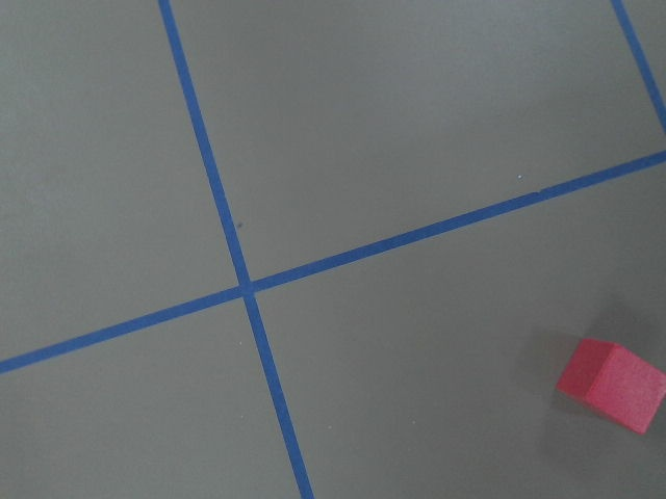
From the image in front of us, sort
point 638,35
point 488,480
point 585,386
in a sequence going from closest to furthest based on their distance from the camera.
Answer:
point 585,386 < point 488,480 < point 638,35

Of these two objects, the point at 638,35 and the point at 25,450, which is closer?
the point at 25,450

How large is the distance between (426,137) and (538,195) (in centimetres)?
11.1

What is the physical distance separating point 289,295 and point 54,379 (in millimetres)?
209

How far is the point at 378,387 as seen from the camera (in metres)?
0.405

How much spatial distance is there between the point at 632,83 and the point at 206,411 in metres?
0.474

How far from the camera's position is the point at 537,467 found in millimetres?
397

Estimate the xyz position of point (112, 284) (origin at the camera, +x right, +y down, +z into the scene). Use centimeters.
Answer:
(-18.9, 2.8, 41.4)

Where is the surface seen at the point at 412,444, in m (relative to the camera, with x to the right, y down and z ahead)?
(0.066, 0.160, 0.399)

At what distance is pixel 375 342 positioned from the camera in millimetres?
409

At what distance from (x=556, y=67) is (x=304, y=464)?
0.413m

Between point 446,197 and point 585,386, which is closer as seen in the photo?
point 585,386

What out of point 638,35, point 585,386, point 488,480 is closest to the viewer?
point 585,386

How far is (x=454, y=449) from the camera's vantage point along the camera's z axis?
399 mm

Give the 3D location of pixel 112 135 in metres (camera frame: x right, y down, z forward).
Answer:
(-0.196, -0.103, 0.430)

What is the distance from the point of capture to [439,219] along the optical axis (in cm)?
42.2

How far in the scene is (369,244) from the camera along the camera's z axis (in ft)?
1.374

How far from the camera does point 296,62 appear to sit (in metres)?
0.438

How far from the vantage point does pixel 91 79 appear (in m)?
0.436

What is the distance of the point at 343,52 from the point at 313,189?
13.1 centimetres

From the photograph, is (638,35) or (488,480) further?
(638,35)

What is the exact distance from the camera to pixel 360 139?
43.0 cm

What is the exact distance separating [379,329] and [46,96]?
1.192 feet
